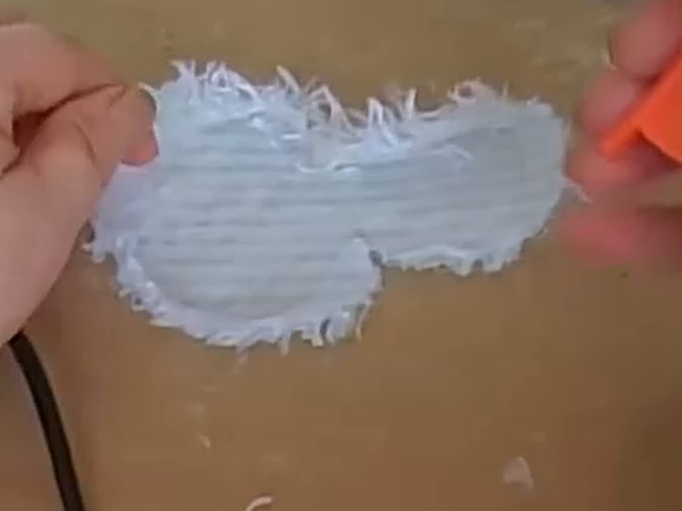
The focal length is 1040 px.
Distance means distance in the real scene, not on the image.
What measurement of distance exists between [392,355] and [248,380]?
0.038m

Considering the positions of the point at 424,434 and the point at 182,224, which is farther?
the point at 182,224

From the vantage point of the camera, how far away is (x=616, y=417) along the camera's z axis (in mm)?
265

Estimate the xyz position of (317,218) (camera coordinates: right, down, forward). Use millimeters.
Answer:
(-7, -10, 298)

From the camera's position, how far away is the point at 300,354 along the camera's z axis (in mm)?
270

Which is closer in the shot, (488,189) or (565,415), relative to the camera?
(565,415)

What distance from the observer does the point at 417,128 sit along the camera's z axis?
0.305 m

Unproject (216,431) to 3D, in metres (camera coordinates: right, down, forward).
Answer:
(-0.031, 0.044, 0.257)

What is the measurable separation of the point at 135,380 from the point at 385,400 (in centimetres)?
6.5

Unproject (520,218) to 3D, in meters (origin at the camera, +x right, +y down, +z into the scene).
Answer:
(0.050, -0.010, 0.292)

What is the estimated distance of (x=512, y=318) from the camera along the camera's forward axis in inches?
11.05

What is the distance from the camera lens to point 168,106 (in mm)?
309

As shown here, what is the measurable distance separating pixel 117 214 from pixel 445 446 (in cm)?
11.2

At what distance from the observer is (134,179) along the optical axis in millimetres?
300

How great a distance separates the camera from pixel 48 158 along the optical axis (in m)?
0.234

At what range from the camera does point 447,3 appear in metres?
0.355

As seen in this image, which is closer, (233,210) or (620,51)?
(620,51)

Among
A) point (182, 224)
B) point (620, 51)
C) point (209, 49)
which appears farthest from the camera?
point (209, 49)

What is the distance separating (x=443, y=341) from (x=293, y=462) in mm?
53

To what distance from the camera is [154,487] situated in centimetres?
24.9

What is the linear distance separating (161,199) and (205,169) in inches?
0.65

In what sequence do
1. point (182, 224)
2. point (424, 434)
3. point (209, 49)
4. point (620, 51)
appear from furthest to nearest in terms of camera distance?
point (209, 49)
point (182, 224)
point (424, 434)
point (620, 51)

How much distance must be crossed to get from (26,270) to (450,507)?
114 mm
